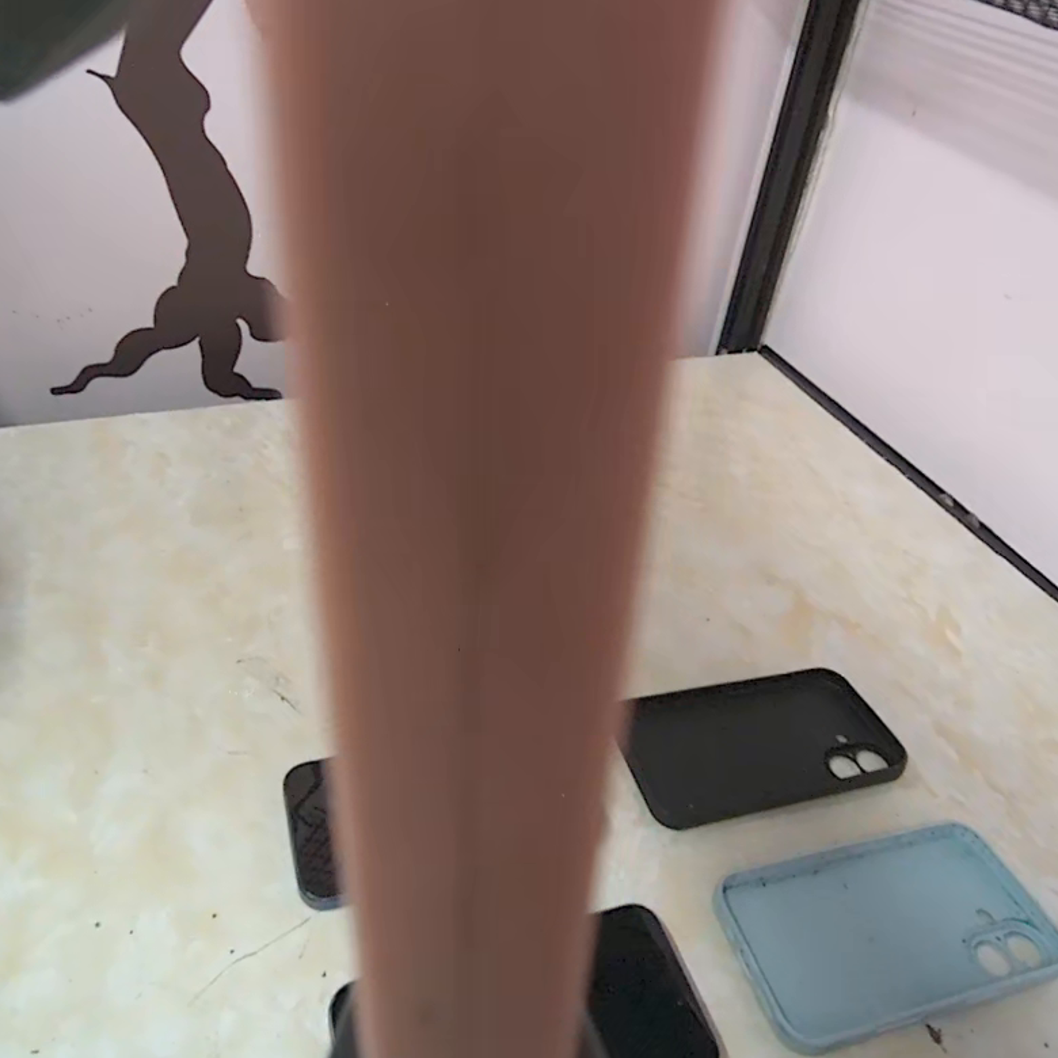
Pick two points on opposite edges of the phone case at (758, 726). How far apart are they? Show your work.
Real size ~ 7.1 cm
Edges: (748, 680), (777, 807)
Apparent size = sqrt((777 - 748)**2 + (807 - 680)**2) = 130 px
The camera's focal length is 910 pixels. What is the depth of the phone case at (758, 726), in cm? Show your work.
Distance from the camera = focal length * real size / apparent size = 910 * 7.1 / 130 = 49.7 cm
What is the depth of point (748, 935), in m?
0.407
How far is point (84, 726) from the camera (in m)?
0.463
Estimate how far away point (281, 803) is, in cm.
43.8
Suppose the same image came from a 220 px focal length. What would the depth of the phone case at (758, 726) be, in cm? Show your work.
Distance from the camera = focal length * real size / apparent size = 220 * 7.1 / 130 = 12.0 cm
